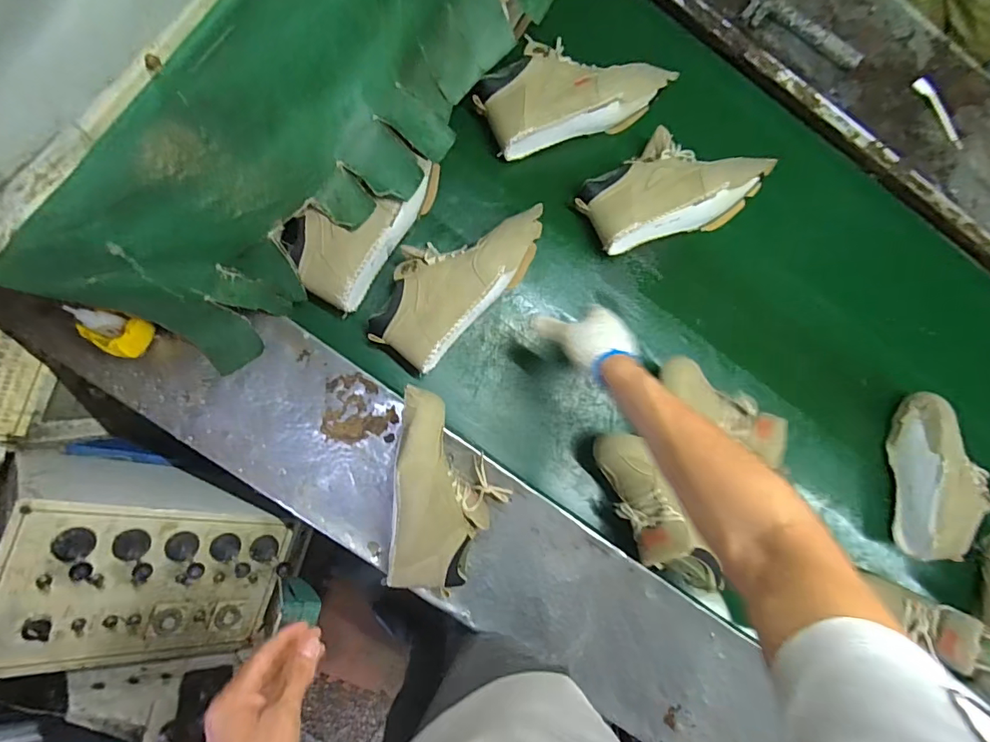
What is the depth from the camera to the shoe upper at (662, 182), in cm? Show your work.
Edge pixels: (573, 202), (776, 160)
Real span parallel to the image plane ≈ 33.0 cm
Span in pixels = √((776 - 573)² + (202 - 160)²) = 207 px
Focal length ≈ 480 px
Distance from the camera = focal length × real span / span in pixels = 480 × 33.0 / 207 = 76.5 cm
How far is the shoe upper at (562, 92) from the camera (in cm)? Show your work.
Edge pixels: (488, 124), (677, 72)
Real span parallel to the image plane ≈ 30.2 cm
Span in pixels = √((677 - 488)² + (124 - 72)²) = 196 px
Distance from the camera = focal length × real span / span in pixels = 480 × 30.2 / 196 = 74.0 cm
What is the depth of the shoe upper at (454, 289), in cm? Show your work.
Edge pixels: (541, 204), (393, 352)
Real span parallel to the image plane ≈ 31.6 cm
Span in pixels = √((541 - 393)² + (352 - 204)²) = 209 px
Distance from the camera = focal length × real span / span in pixels = 480 × 31.6 / 209 = 72.6 cm
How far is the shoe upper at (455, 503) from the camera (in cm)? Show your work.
Edge pixels: (438, 396), (413, 591)
Real span parallel to the image plane ≈ 27.5 cm
Span in pixels = √((438 - 413)² + (591 - 396)²) = 197 px
Distance from the camera = focal length × real span / span in pixels = 480 × 27.5 / 197 = 67.0 cm
